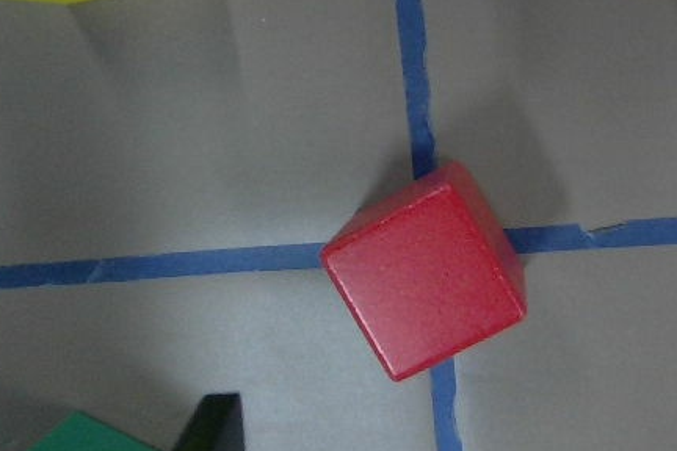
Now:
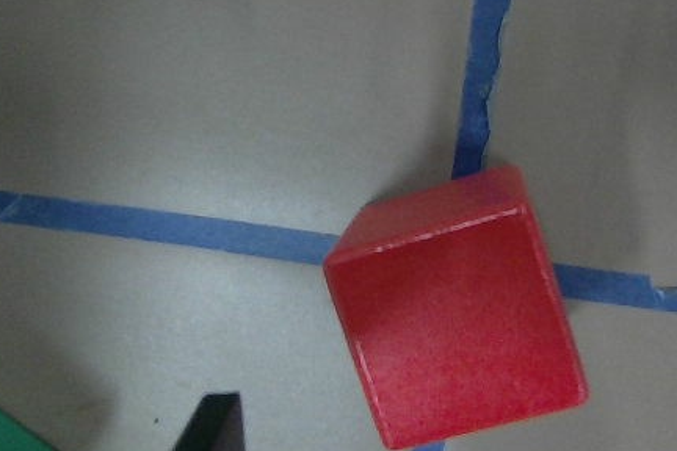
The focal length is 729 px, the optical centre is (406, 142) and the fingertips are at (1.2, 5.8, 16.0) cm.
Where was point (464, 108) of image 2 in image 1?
[411, 126]
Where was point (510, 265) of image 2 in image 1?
[448, 228]
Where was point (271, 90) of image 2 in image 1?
[268, 142]
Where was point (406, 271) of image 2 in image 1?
[378, 249]
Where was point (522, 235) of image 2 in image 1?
[452, 205]
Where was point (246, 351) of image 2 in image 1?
[291, 345]
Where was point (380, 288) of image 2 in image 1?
[363, 267]
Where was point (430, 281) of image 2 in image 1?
[396, 252]
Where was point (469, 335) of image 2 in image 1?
[432, 286]
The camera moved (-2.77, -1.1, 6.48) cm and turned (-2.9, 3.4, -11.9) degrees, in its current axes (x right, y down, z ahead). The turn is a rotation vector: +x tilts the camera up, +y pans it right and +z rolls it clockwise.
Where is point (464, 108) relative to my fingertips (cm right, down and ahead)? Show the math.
In image 1: (411, 126)
Lens distortion: small
Corrected for the turn = (411, 126) rotated by (2.9, -3.4, 11.9) degrees = (375, 86)
Parallax in x = 375 - 464 = -89 px
Pixels from centre = 375 - 406 = -31 px
Depth = (focal length * move right - pixels from centre * move ahead) / parallax = (729 * (-2.77) - (-31) * 6.48) / (-89) = (-2019.33 - (-200.88)) / (-89) = -1818.45 / (-89) = 20.4 cm
Right of the camera = (x - centre x) * depth / focal length = (464 - 406) * 20.4 / 729 = 1.6 cm
Down from the camera = (y - centre y) * depth / focal length = (108 - 142) * 20.4 / 729 = -1.0 cm
From the fingertips = (right, down, depth) - fingertips = (1.6, -1.0, 20.4) - (1.2, 5.8, 16.0) = (0.4, -6.8, 4.4) cm
If I closed now, would that point be between the fingertips? no
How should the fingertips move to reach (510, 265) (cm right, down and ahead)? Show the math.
In image 1: (448, 228)
Lens distortion: small
Corrected for the turn = (448, 228) rotated by (2.9, -3.4, 11.9) degrees = (390, 193)
Parallax in x = 390 - 510 = -120 px
Pixels from centre = 390 - 406 = -16 px
Depth = (focal length * move right - pixels from centre * move ahead) / parallax = (729 * (-2.77) - (-16) * 6.48) / (-120) = (-2019.33 - (-103.68)) / (-120) = -1915.65 / (-120) = 16.0 cm
Right of the camera = (x - centre x) * depth / focal length = (510 - 406) * 16.0 / 729 = 2.3 cm
Down from the camera = (y - centre y) * depth / focal length = (265 - 142) * 16.0 / 729 = 2.7 cm
From the fingertips = (right, down, depth) - fingertips = (2.3, 2.7, 16.0) - (1.2, 5.8, 16.0) = (1.1, -3.1, 0.0) cm
If I closed now, would that point be between the fingertips? no
